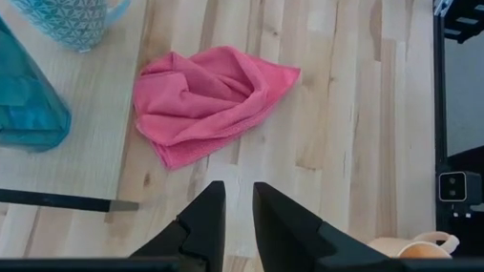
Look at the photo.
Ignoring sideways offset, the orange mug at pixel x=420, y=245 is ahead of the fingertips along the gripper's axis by 21.6cm.
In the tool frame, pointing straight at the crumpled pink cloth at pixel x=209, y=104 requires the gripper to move down.
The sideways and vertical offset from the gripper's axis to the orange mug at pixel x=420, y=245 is 24.8cm to the right and 19.6cm down.
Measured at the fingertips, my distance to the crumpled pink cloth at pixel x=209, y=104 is 34.8cm.
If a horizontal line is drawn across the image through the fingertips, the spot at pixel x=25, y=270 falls below it.
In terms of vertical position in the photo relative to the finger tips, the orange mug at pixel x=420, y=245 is further down.
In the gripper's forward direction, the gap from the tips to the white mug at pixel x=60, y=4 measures 16.8cm.
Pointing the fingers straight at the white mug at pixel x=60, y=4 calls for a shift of 13.0cm to the left and 7.4cm up.
